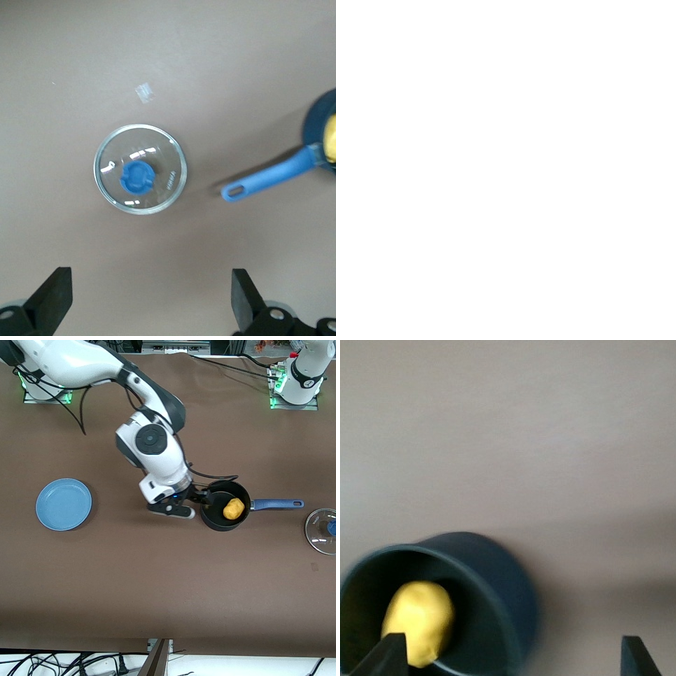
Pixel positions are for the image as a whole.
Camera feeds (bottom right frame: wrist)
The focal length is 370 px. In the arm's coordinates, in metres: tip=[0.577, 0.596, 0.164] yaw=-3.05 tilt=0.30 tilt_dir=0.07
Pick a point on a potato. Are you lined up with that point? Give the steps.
Potato: pixel (419, 621)
Where the gripper would land: (584, 556)
Gap right in the image ≈ -0.130 m
Gap up in the image ≈ -0.050 m
Image right, in the arm's axes = (cos(yaw), sin(yaw)) = (cos(-3.05), sin(-3.05)) = (-0.996, -0.091)
Image up, in the arm's axes = (-sin(yaw), cos(yaw)) = (0.091, -0.996)
Move = gap right * image right + gap up * image up = -0.130 * (-0.996, -0.091) + (-0.050) * (0.091, -0.996) = (0.125, 0.062) m
Goal = tip + move = (0.577, 0.596) + (0.125, 0.062) = (0.702, 0.658) m
Distance to move = sqrt(0.125^2 + 0.062^2) = 0.140 m
Lined up (within 0.02 m)? 0.140 >= 0.02, so no
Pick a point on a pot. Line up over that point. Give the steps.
Pot: pixel (512, 602)
Where the gripper would land: (584, 556)
Gap right in the image ≈ -0.044 m
Gap up in the image ≈ -0.025 m
Image right, in the arm's axes = (cos(yaw), sin(yaw)) = (cos(-3.05), sin(-3.05)) = (-0.996, -0.091)
Image up, in the arm's axes = (-sin(yaw), cos(yaw)) = (0.091, -0.996)
Move = gap right * image right + gap up * image up = -0.044 * (-0.996, -0.091) + (-0.025) * (0.091, -0.996) = (0.042, 0.029) m
Goal = tip + move = (0.577, 0.596) + (0.042, 0.029) = (0.619, 0.625) m
Distance to move = sqrt(0.042^2 + 0.029^2) = 0.051 m
Already lined up (within 0.02 m)? 0.051 >= 0.02, so no
